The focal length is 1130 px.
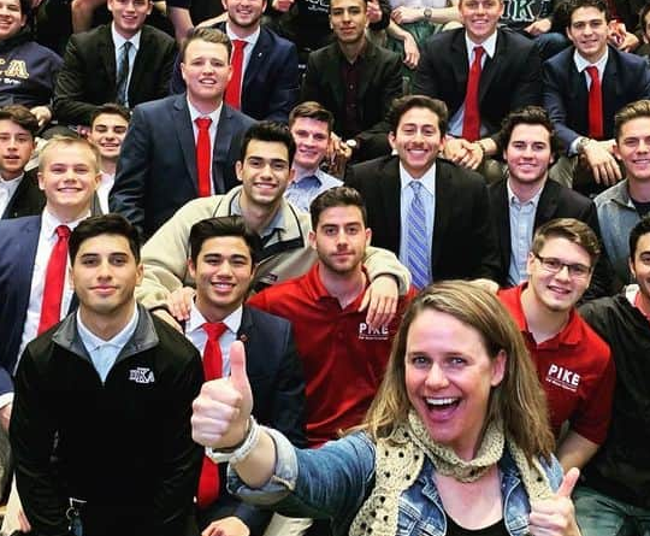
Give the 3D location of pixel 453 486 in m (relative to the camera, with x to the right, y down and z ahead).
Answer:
(0.20, 0.34, 1.77)

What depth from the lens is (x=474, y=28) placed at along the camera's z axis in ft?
15.2

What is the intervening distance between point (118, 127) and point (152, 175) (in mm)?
274

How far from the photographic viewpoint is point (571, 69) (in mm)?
4607

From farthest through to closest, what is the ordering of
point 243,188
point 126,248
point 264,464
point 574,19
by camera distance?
1. point 574,19
2. point 243,188
3. point 126,248
4. point 264,464

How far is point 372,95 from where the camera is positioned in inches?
187

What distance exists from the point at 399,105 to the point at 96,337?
1.61m

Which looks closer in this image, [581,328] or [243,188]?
[581,328]

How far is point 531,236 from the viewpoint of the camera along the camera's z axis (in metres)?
3.85

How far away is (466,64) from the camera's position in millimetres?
4689

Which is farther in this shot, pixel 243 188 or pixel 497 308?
pixel 243 188

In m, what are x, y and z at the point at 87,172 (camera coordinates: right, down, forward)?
(-0.71, -0.28, 3.37)

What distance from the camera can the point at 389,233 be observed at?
387cm

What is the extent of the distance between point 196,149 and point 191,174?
91mm

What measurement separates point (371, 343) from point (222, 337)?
427 mm

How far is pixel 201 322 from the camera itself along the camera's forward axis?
9.99 ft

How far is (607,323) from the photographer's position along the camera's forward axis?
309 cm

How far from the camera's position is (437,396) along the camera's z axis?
1720 millimetres

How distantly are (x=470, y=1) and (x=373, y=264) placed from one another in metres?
1.72

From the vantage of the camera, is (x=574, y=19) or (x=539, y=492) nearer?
(x=539, y=492)

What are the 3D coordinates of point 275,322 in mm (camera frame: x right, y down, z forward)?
(-133, 143, 3041)

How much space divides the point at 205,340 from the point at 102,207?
3.16 ft

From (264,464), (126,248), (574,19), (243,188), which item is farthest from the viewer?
(574,19)
